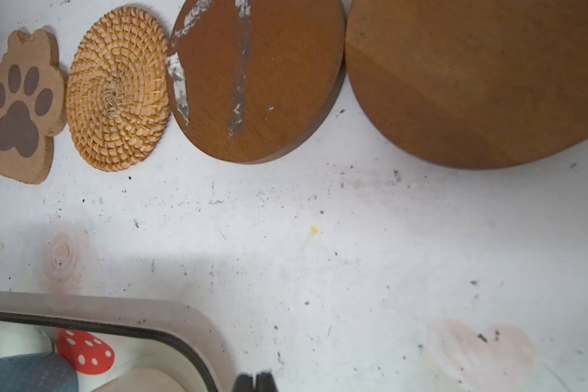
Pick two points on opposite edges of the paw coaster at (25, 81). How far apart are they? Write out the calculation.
Actual size ≈ 12.3 cm
Opposite edges: (25, 33), (25, 182)
Size in pixels = 182 − 33 = 149 px
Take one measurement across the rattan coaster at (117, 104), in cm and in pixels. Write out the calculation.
Actual size ≈ 10.7 cm
Opposite edges: (114, 10), (119, 169)
Size in pixels = √((119 − 114)² + (169 − 10)²) = 159 px
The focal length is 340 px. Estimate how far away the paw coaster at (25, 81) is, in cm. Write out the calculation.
Distance = focal length × actual size ÷ size in pixels = 340 × 12.3 ÷ 149 = 28.1 cm
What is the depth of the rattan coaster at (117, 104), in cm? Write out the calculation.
Distance = focal length × actual size ÷ size in pixels = 340 × 10.7 ÷ 159 = 22.9 cm
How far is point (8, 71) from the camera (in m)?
0.301
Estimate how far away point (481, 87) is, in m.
0.133
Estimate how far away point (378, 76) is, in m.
0.151
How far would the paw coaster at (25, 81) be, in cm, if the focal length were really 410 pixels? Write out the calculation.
Distance = focal length × actual size ÷ size in pixels = 410 × 12.3 ÷ 149 = 33.8 cm
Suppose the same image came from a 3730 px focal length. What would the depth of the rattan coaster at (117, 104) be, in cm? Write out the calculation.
Distance = focal length × actual size ÷ size in pixels = 3730 × 10.7 ÷ 159 = 251.0 cm
